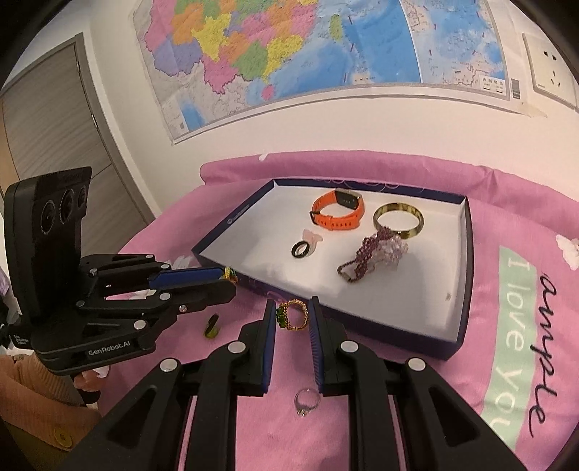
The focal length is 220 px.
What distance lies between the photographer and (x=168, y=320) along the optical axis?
0.112 meters

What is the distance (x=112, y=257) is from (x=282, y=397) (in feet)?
0.588

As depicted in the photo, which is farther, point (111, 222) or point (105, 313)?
point (111, 222)

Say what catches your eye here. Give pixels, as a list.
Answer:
- big colourful paper wall map (326, 54)
- beaded ring (294, 313)
- grey door (55, 119)

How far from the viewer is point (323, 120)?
13.12 inches

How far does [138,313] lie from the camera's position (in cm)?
9.9

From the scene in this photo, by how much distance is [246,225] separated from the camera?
0.318m

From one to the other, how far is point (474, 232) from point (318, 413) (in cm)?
24.2

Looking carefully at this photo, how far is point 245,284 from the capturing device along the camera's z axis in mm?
222

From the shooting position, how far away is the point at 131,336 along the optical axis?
83mm

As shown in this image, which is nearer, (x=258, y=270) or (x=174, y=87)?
(x=258, y=270)

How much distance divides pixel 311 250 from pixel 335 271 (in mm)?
41

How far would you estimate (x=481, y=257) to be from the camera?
16.6cm

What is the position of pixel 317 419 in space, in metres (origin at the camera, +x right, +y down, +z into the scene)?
(0.018, 0.116, 0.120)

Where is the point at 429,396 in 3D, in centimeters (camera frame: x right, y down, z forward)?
(4.3, 4.5, 4.8)

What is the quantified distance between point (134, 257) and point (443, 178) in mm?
380

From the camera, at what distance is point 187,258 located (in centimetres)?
31.0

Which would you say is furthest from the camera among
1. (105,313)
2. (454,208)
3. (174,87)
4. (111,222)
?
(111,222)
